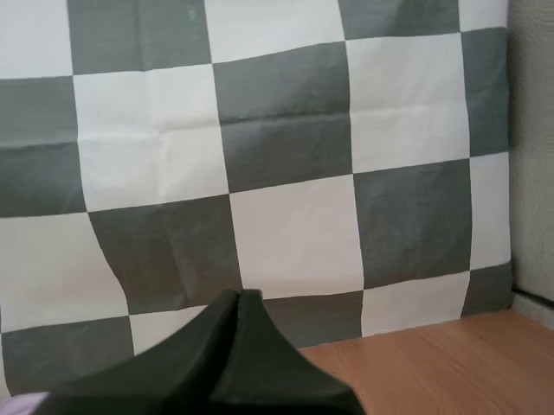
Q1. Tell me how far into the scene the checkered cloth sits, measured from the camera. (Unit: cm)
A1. 40.6 cm

